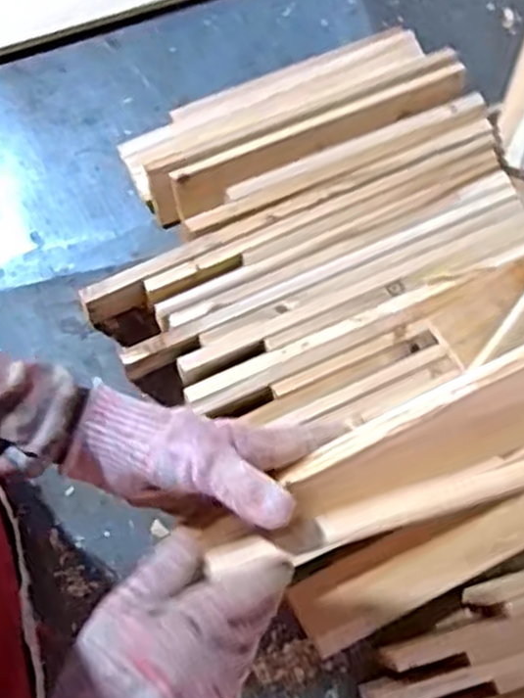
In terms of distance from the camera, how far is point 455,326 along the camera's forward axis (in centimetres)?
73.2

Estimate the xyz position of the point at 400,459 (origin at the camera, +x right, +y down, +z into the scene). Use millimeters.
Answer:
(84, 69, 481)

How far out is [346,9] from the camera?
877 mm

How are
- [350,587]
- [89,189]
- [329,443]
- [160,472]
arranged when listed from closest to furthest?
[160,472], [329,443], [350,587], [89,189]

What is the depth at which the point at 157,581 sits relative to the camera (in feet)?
1.41

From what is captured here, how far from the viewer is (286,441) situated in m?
0.48

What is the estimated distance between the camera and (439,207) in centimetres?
76.1

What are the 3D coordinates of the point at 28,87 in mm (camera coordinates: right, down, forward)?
(-253, -283, 805)

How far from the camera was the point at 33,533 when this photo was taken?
69.7 centimetres

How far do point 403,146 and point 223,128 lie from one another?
177 millimetres

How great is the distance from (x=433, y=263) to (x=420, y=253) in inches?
0.62

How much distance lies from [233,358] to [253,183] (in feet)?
0.57

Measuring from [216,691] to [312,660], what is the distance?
319 millimetres

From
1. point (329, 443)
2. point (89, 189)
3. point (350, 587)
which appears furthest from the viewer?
point (89, 189)

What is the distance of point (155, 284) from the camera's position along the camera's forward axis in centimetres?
71.1

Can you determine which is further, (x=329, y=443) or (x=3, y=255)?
(x=3, y=255)

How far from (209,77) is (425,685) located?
0.65 metres

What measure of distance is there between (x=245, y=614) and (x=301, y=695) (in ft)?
1.05

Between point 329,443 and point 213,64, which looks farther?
point 213,64

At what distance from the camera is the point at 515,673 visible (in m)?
0.67

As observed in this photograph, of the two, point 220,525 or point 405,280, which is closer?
point 220,525

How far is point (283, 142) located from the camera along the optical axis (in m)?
0.76

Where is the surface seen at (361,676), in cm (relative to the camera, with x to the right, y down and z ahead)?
(9.2, 30.6, 70.9)
